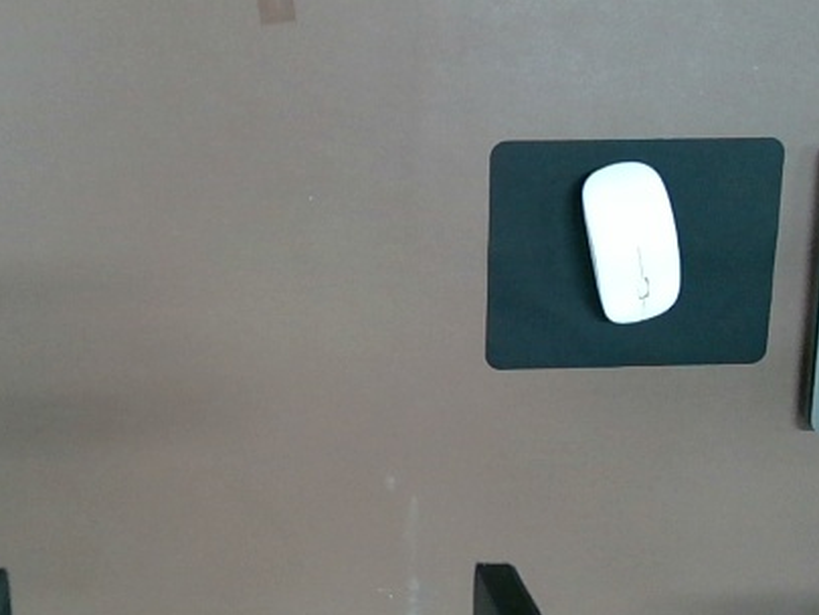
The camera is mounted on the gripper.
Q: Left or right: which way must the jaws travel to line up with the white mouse at column 623, row 195?
a. left
b. right
A: b.
Q: wrist camera vertical offset from the gripper's centerline to the white mouse at column 623, row 195
a. 3.5 inches down
b. 3.5 inches up
A: b.
Q: In gripper-forward terms, how far away is the white mouse at column 623, row 195 from the tips?
a. 59.6 inches
b. 29.6 inches
c. 14.7 inches
A: c.
